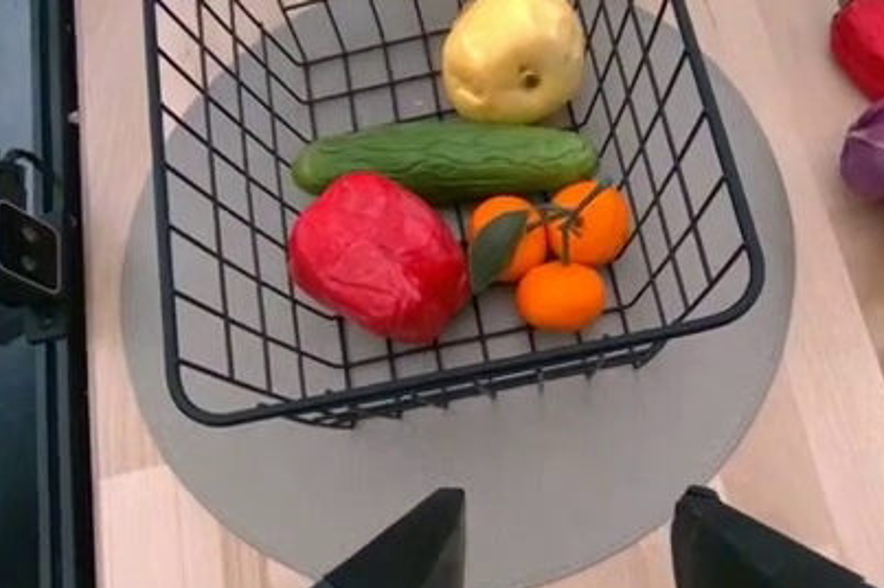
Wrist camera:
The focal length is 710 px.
Q1. The direction from the yellow pear-shaped fruit @ [516, 42] to the green cucumber in the image: down or up?
A1. down

Q2. To get the yellow pear-shaped fruit @ [516, 42] over to the red pepper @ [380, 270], would it have to go right or left in the image?
A2. left

Q3. Is the green cucumber offset to the right relative to the end effector?
A3. no

Q4. Picture-wise, is the green cucumber up or down from the red pepper?
A4. up

Q5. Suppose the gripper extends 130 millimetres forward. Do the fingertips end up beyond the point level with the green cucumber?
A5. no

